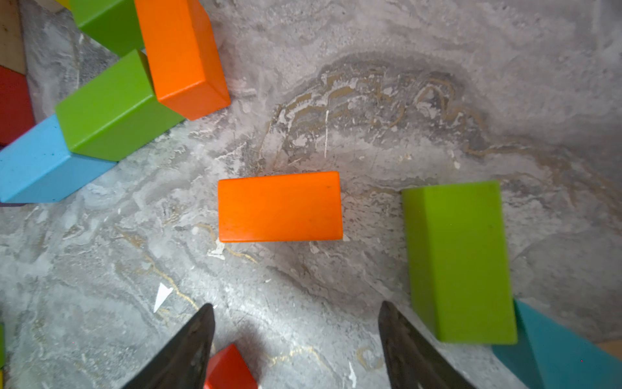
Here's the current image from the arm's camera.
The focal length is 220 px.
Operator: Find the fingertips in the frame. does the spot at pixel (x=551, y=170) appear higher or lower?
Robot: Higher
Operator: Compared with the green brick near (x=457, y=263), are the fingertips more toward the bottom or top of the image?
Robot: Bottom
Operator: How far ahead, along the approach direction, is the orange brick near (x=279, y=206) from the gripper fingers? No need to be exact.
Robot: 3 cm
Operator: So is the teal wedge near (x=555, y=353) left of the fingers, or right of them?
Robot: Right
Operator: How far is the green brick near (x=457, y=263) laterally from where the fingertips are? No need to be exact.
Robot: Right: 6 cm
